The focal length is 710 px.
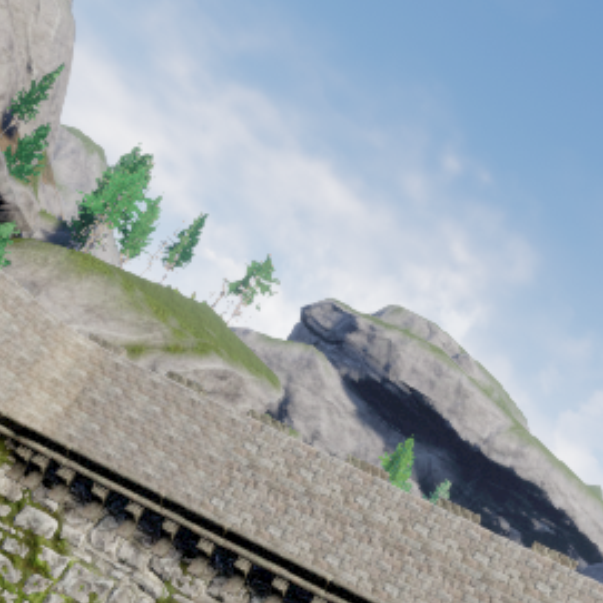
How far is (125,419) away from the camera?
18.1 meters

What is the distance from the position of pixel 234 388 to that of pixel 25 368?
154 feet

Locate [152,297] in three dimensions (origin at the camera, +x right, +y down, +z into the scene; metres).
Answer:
(-12.08, 0.40, 65.88)

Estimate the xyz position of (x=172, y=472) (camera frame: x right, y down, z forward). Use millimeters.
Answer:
(-2936, 4157, 17168)

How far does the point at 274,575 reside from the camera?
51.1ft

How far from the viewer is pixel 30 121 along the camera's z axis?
9207 cm

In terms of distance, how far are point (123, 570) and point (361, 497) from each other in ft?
19.3

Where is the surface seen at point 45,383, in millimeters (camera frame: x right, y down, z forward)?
(-5971, 2214, 18598)

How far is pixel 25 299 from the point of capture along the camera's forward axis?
17470 mm

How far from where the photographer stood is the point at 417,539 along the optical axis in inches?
594

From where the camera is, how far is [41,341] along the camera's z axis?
1826 cm

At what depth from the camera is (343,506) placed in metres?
15.9

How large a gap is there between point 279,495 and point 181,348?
4618 centimetres

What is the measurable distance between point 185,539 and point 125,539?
54.4 inches

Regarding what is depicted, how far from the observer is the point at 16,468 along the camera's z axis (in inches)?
730

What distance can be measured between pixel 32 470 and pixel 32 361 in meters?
2.68

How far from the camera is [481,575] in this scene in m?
14.4
